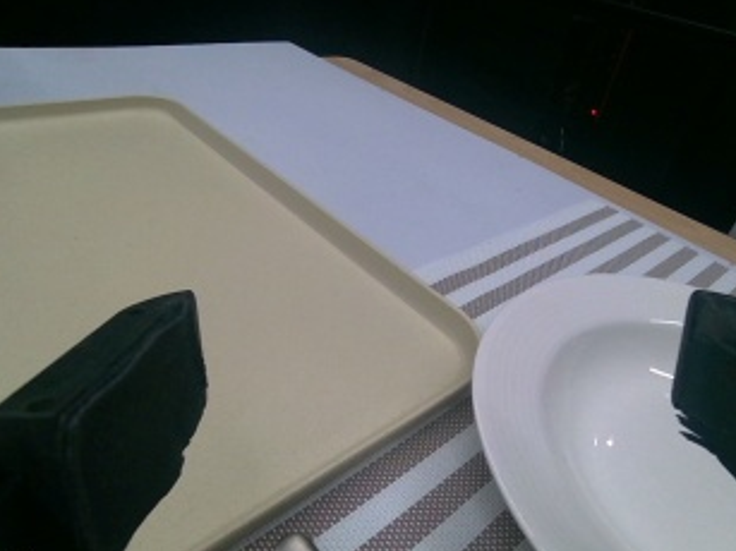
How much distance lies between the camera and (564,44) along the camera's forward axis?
1.510 m

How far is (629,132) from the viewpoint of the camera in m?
1.668

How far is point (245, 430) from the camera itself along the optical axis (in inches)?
8.02

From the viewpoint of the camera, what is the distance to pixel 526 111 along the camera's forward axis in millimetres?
1666

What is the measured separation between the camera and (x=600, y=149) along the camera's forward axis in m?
1.762

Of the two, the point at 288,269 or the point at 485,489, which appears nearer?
the point at 485,489

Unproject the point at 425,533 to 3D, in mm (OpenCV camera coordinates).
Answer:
(20, 90, 181)

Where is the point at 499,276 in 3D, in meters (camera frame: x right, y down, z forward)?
(0.081, 0.001, 0.318)

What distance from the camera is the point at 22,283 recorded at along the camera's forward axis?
25.6 cm

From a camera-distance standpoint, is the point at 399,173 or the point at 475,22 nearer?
the point at 399,173

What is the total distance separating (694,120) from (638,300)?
155.4 centimetres

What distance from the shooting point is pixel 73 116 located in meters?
0.417

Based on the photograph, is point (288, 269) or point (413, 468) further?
point (288, 269)

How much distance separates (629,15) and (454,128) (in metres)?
0.945

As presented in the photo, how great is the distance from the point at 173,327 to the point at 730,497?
226mm

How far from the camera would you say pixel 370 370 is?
0.779 ft

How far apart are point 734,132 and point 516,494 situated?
1.669 meters
